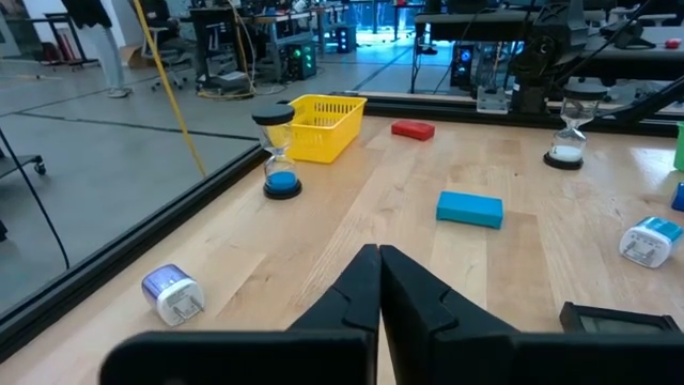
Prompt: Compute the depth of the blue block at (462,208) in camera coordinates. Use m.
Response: 0.342 m.

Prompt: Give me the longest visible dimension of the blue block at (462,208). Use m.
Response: 0.062 m.

